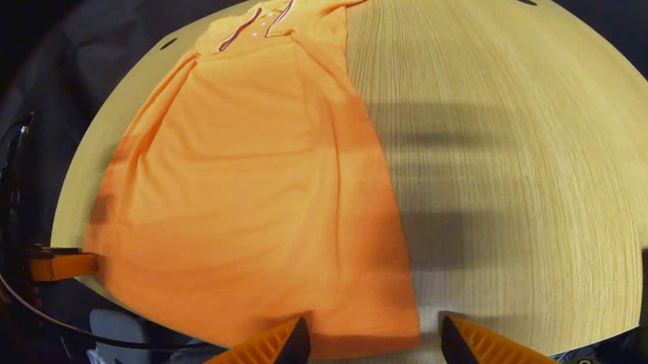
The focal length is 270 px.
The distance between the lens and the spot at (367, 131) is 18 centimetres.
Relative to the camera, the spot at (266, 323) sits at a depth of 14 centimetres.
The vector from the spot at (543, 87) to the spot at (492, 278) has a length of 20 centimetres.
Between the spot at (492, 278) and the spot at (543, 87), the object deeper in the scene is the spot at (543, 87).
